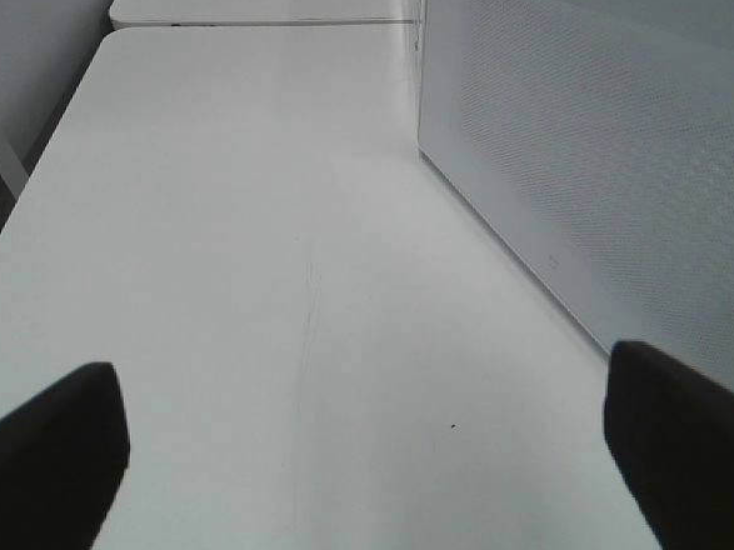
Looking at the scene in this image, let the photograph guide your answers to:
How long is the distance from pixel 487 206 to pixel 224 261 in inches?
7.81

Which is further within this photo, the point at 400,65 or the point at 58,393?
the point at 400,65

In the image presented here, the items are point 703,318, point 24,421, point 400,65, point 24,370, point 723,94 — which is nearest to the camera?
point 24,421

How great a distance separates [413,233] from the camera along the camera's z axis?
1.512ft

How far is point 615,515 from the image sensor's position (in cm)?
33.1

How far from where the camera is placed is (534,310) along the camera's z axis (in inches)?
16.23

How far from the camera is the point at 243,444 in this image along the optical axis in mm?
361

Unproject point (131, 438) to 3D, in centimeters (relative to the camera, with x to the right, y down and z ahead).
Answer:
(-13.6, 9.4, 36.5)

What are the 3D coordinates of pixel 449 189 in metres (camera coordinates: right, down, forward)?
(0.066, -0.069, 0.490)

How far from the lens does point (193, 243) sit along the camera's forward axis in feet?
1.517

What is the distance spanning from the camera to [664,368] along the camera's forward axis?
4.16 inches

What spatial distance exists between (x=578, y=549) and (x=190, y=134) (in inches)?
17.11

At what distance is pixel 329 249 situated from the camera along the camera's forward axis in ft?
1.490

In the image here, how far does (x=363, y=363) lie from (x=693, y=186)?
21.0cm

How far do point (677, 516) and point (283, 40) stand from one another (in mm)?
625

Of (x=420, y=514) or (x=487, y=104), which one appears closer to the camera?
(x=420, y=514)

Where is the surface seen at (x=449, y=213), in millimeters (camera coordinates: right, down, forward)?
(64, -48, 472)

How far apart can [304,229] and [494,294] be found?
0.492 ft

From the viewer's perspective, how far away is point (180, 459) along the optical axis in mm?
356

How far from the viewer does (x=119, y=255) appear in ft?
1.499

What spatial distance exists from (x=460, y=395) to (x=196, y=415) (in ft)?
0.518

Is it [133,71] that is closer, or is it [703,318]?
[703,318]

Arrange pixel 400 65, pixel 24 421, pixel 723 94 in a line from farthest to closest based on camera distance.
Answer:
pixel 400 65 → pixel 723 94 → pixel 24 421
